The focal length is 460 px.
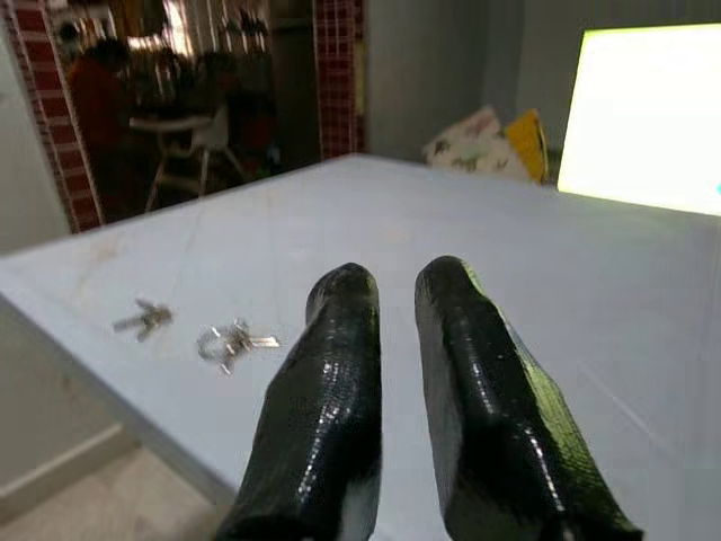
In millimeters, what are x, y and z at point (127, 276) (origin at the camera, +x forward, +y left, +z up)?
(511, 261, -17)

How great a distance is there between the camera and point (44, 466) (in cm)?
101.9

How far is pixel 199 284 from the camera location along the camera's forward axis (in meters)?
0.487

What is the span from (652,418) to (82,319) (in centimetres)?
48.0

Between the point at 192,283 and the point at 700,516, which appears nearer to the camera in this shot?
the point at 700,516

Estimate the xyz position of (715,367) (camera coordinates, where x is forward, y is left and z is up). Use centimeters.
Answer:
(35.0, -27.4, -8.3)

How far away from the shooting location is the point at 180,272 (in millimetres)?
518

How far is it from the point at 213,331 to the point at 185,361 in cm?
4.2

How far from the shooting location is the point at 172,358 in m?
0.372

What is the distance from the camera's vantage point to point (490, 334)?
0.068m

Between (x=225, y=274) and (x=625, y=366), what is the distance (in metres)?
0.394

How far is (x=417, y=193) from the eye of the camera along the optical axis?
0.842 m

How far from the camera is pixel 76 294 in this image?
478 mm

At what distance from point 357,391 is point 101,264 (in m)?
0.575

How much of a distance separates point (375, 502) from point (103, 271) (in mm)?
553

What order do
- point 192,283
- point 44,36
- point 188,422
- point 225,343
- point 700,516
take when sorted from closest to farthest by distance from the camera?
1. point 700,516
2. point 188,422
3. point 225,343
4. point 192,283
5. point 44,36

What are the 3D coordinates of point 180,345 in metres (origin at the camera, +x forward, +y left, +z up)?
(0.387, 0.152, -0.072)

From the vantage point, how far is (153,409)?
319 mm

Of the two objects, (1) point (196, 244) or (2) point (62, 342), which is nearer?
(2) point (62, 342)

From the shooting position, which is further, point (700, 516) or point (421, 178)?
point (421, 178)

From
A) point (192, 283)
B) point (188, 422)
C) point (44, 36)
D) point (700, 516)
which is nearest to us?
point (700, 516)

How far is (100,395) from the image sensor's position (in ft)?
1.176

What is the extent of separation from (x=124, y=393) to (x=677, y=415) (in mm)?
388
